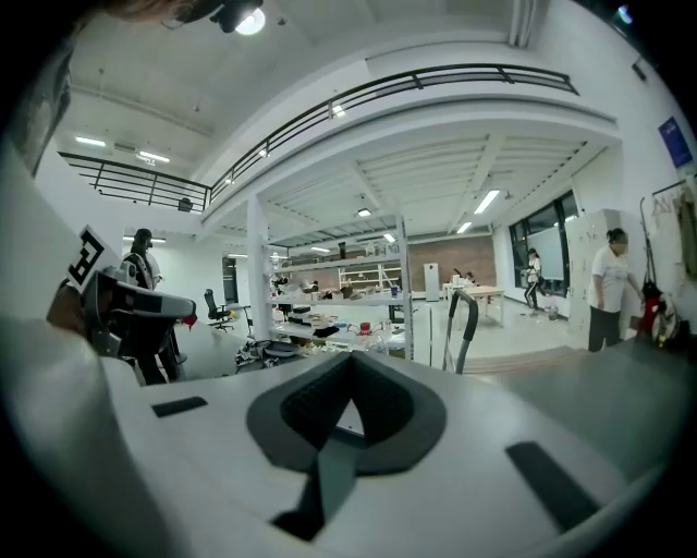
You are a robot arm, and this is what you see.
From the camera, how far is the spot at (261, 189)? 214 centimeters
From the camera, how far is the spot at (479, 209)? 286 centimeters
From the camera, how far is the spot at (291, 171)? 188 centimeters
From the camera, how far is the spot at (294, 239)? 224 centimeters
